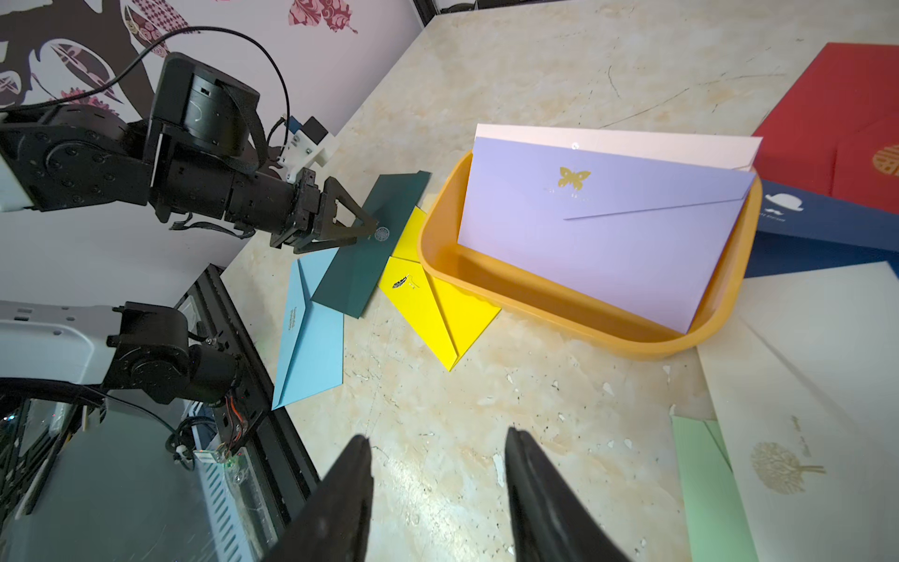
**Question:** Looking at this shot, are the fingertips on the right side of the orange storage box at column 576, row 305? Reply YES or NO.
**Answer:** NO

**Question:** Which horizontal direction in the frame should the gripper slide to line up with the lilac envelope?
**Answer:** Right

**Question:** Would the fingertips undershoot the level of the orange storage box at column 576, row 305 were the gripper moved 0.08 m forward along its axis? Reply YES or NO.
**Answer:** YES

